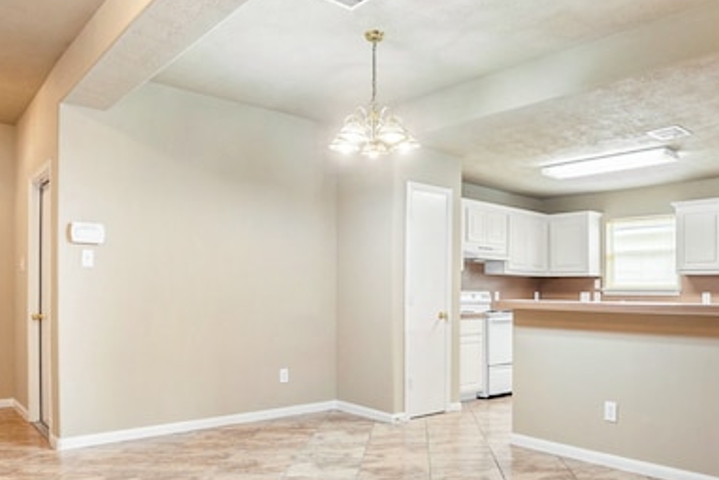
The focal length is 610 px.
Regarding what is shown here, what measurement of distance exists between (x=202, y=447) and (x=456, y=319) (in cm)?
258

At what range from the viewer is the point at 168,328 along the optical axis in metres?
4.83

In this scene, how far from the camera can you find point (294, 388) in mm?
5480

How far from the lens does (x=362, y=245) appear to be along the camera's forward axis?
18.4 feet

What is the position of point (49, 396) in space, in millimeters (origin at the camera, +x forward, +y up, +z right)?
(4489, -1155, -2267)

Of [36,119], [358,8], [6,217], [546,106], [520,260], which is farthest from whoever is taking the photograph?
[520,260]

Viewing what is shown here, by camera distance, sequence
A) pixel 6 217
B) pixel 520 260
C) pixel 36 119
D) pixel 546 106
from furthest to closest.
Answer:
1. pixel 520 260
2. pixel 6 217
3. pixel 36 119
4. pixel 546 106

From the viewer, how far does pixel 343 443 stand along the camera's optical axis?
444 cm

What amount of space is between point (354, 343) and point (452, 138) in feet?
6.63

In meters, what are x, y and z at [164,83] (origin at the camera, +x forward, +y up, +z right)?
(4.92, 1.18, -1.49)

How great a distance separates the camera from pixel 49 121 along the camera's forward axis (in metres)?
4.74

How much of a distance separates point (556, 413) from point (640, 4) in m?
2.58

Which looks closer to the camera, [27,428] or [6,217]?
[27,428]

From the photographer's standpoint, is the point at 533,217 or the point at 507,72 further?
the point at 533,217

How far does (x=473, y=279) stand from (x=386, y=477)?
14.2 feet

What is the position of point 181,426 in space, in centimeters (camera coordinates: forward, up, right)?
(480, -149, -141)

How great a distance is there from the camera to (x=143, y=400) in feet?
15.3

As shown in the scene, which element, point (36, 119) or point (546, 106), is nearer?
point (546, 106)

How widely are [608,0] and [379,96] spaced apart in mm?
2087

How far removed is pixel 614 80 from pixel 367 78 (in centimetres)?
173

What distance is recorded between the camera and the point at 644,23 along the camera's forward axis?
144 inches

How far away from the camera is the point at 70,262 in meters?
4.42

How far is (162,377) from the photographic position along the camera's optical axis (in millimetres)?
4761
